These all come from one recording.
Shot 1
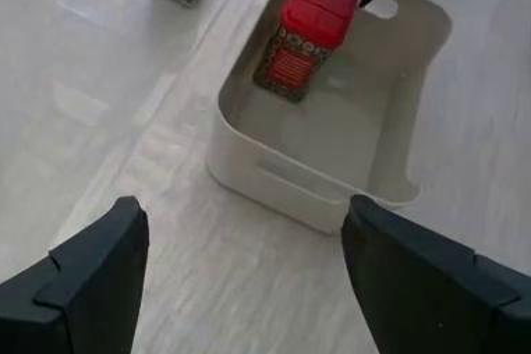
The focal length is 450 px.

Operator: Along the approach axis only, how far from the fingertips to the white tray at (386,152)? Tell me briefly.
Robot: Still 24.8 cm.
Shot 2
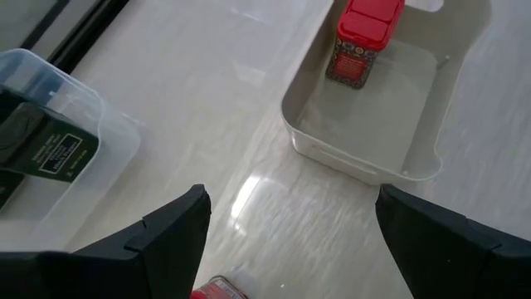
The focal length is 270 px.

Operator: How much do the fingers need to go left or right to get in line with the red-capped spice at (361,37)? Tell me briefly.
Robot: 7.2 cm to the right or so.
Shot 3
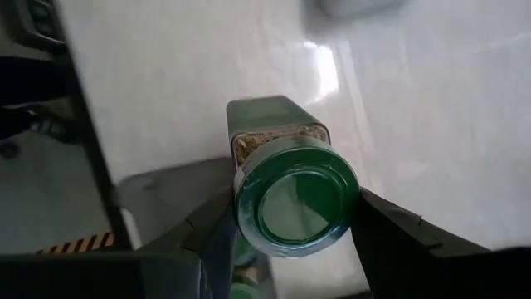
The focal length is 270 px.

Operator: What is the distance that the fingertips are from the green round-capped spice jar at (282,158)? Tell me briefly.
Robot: 2.5 cm away.
